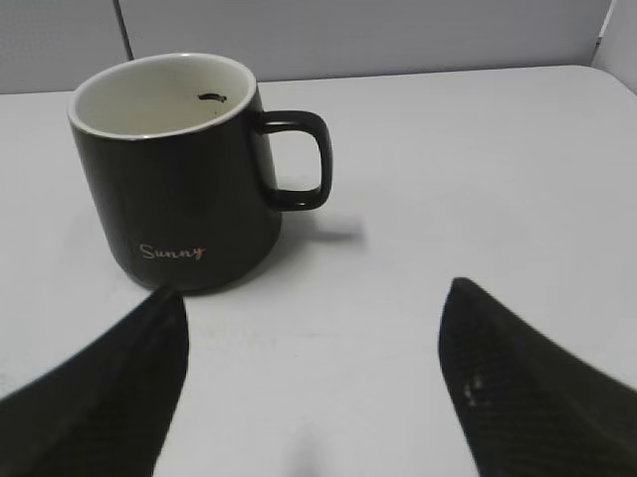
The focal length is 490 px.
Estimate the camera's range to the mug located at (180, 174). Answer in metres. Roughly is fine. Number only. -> 0.19
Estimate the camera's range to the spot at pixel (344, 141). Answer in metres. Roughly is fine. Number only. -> 0.34
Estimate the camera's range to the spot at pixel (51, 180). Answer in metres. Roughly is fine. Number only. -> 0.31
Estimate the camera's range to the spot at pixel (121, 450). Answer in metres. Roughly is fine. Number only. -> 0.08
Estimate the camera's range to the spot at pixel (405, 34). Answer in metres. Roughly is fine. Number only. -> 0.40
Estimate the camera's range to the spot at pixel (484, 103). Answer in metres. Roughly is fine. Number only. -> 0.37
